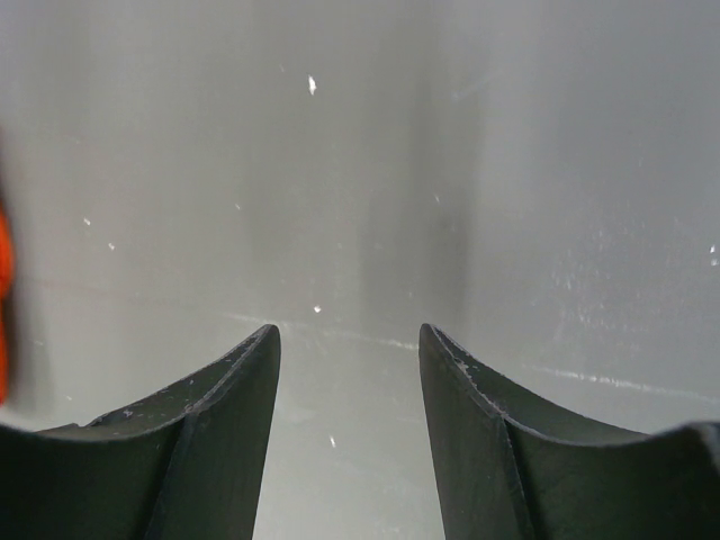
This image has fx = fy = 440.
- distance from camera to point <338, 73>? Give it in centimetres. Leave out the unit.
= 19.9
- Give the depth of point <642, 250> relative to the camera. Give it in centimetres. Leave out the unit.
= 17.7
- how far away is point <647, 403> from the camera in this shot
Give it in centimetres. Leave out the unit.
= 18.6
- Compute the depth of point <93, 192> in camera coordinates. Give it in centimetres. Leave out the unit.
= 24.9
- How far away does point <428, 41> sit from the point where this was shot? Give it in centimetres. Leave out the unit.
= 18.6
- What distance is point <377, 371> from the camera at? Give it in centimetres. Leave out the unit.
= 21.9
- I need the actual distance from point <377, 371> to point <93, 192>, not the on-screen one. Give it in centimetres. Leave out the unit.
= 18.9
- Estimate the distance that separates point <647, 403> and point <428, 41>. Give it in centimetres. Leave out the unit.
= 18.1
